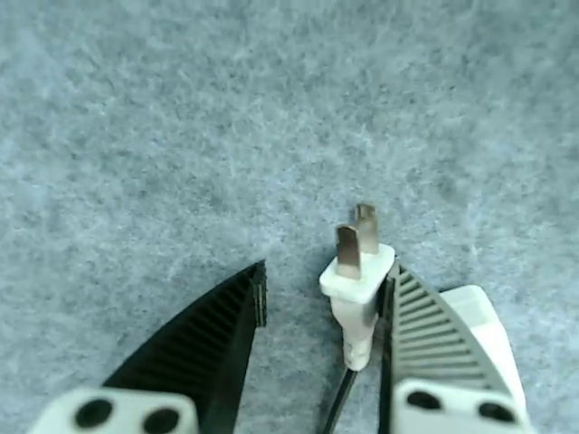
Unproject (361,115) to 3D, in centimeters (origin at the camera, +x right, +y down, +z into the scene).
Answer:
(2.2, -3.2, 12.6)

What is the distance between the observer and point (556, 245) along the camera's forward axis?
0.447 feet

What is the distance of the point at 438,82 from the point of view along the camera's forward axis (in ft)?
0.397

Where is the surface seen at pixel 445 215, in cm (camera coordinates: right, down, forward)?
(5.1, -0.1, 13.5)

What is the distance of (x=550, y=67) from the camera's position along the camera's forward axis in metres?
0.117

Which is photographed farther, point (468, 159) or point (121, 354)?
point (121, 354)

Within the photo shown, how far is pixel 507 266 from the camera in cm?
14.0

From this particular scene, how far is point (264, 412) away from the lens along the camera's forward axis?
17.0cm

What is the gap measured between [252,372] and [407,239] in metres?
0.080

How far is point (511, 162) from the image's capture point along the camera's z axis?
5.01 inches

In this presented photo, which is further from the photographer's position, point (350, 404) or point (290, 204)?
point (350, 404)

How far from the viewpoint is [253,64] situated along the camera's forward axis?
123 mm

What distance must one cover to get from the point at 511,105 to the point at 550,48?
18mm

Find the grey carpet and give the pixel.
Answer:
(182, 117)

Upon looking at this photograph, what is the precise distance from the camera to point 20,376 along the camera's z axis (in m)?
0.170

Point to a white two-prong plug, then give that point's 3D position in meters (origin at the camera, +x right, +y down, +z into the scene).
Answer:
(357,282), at (0.020, 0.018, 0.116)

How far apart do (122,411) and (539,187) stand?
130 millimetres

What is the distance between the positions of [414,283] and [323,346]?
0.188 ft
